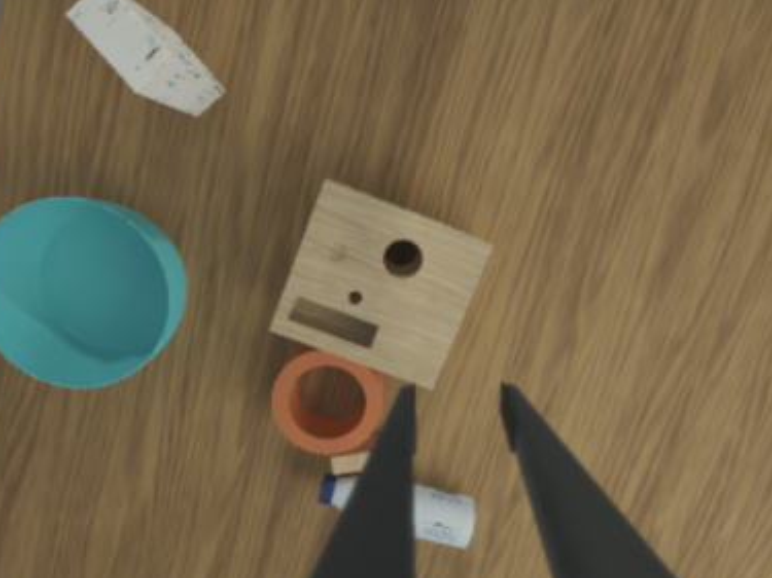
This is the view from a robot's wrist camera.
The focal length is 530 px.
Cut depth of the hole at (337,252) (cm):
0.4 centimetres
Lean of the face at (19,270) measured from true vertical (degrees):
15 deg
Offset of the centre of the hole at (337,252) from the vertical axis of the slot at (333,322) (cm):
6.3 centimetres
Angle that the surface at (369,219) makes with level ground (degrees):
0 deg
